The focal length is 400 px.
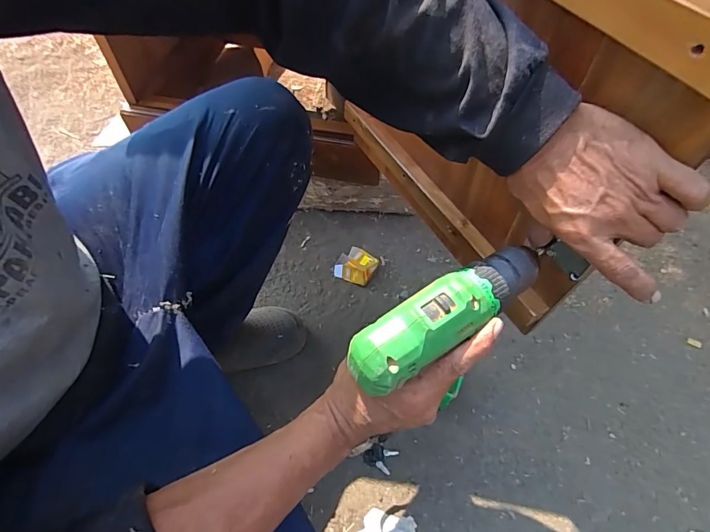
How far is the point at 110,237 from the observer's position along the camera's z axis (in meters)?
0.431

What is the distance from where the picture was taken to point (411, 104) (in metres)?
0.302

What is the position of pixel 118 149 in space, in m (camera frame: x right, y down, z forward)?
(-0.256, -0.125, 0.437)

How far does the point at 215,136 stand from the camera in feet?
1.370

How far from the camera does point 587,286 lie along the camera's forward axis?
31.31 inches

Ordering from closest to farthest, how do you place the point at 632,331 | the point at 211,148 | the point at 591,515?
the point at 211,148 → the point at 591,515 → the point at 632,331

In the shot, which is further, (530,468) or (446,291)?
(530,468)

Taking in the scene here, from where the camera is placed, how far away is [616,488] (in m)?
0.594

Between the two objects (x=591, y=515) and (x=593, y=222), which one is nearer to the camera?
(x=593, y=222)

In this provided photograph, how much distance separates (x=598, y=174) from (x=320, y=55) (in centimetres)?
21.3

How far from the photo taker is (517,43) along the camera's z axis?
251 millimetres

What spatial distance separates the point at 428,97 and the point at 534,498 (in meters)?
0.579

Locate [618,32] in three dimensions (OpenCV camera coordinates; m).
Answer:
(0.158, -0.140, 0.243)

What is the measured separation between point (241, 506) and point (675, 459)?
26.83 inches

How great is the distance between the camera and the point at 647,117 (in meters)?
0.268

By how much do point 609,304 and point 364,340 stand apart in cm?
68.1

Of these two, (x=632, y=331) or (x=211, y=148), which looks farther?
(x=632, y=331)

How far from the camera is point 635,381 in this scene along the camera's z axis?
26.88 inches

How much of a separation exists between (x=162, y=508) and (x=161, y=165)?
0.316m

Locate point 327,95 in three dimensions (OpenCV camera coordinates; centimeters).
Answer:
(-7.3, -46.2, 109.7)

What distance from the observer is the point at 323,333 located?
2.403 feet

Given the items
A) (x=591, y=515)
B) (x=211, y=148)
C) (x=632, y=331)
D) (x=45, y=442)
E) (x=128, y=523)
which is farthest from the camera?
(x=632, y=331)

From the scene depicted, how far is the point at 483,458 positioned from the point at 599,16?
57.3 cm
